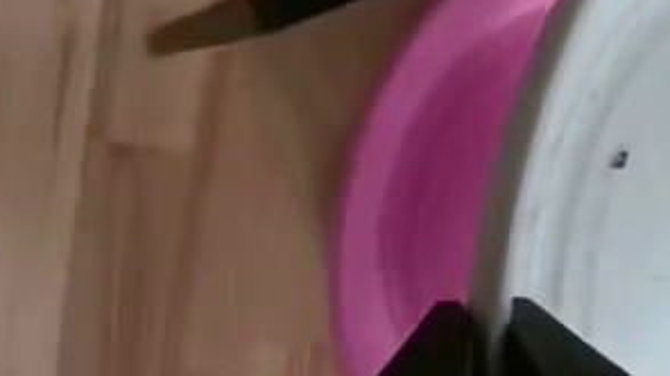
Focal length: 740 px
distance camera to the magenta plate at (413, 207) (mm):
201
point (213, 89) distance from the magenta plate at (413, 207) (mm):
165
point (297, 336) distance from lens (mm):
366
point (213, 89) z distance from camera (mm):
339
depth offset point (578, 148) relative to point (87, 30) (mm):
-195
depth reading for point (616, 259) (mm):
132
